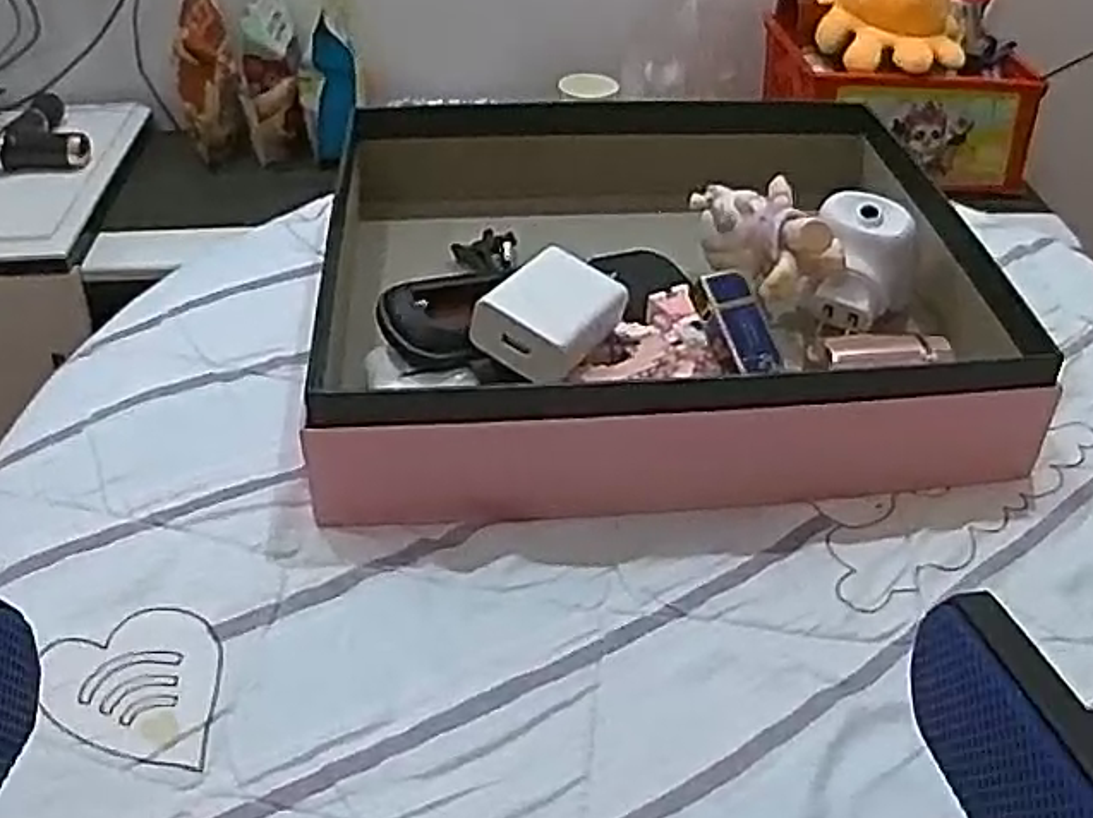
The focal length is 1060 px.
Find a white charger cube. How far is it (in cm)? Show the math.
Pixel: (548, 314)
Opposite edges: (499, 283), (600, 349)
Span in the image = √((600 − 499)² + (349 − 283)²) = 121 px
Real span ≈ 4.5 cm
Depth = focal length × real span ÷ span in the image = 1060 × 4.5 ÷ 121 = 39.4 cm
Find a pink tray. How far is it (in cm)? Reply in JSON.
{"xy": [673, 448], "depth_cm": 36.0}
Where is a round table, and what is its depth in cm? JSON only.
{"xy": [579, 817], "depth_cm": 27.0}
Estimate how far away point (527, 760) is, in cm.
28.7
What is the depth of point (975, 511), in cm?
36.4
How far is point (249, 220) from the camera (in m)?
1.196
